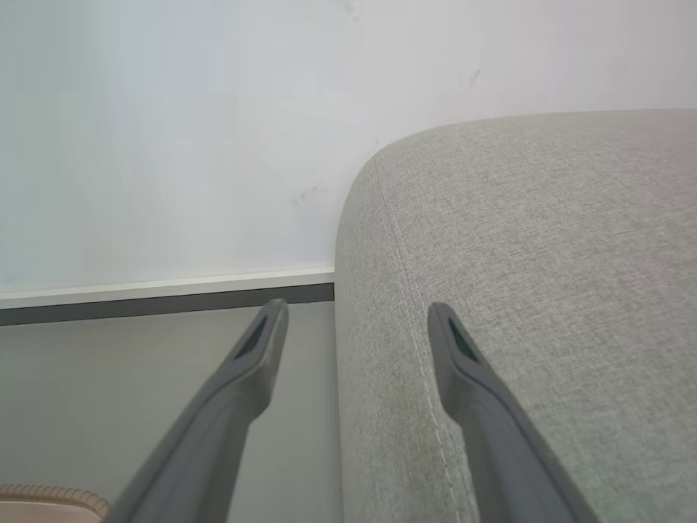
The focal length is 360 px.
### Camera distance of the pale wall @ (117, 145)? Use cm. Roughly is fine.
47

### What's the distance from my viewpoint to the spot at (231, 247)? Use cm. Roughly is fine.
57

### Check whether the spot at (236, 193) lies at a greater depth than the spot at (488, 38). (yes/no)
Yes.

